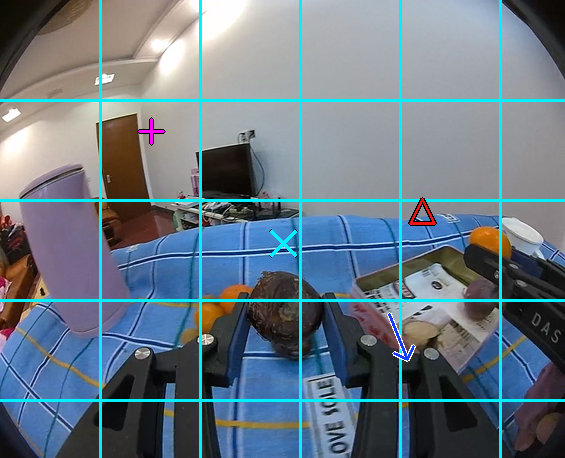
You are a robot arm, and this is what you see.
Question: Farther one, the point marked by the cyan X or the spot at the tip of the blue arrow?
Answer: The point marked by the cyan X is further away.

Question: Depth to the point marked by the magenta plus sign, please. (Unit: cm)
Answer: Maybe 289.0 centimetres.

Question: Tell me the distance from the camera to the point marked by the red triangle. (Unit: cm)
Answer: I'd estimate 106.5 centimetres.

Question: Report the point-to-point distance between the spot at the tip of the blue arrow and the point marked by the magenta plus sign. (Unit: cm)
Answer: Just about 417.8 centimetres.

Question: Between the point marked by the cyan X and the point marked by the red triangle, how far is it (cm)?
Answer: Somewhere around 110.7 centimetres.

